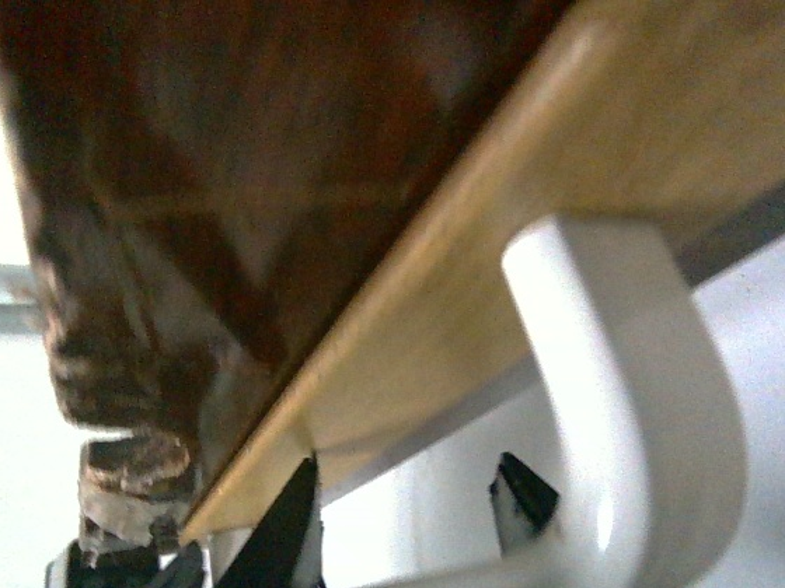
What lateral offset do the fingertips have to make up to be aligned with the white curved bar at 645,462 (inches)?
right 0.9 inches
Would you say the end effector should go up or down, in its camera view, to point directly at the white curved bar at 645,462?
up
